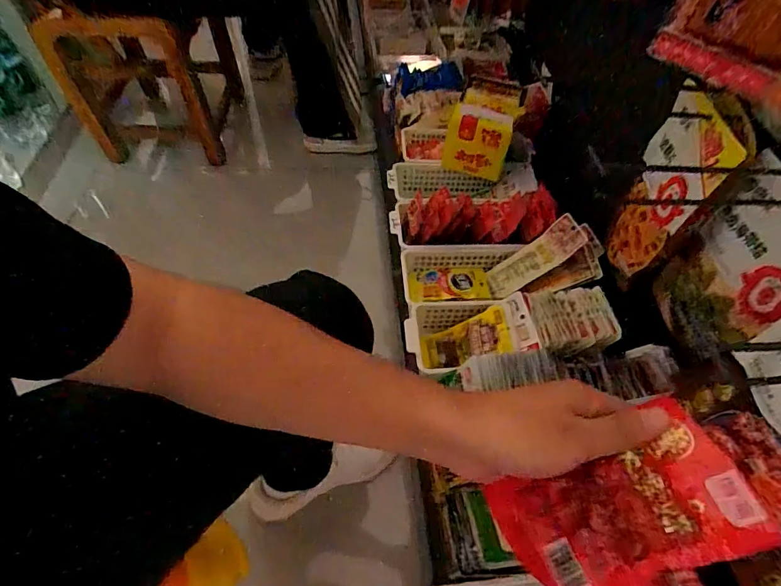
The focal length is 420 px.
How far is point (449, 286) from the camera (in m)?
0.75
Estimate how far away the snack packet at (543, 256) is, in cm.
74.3
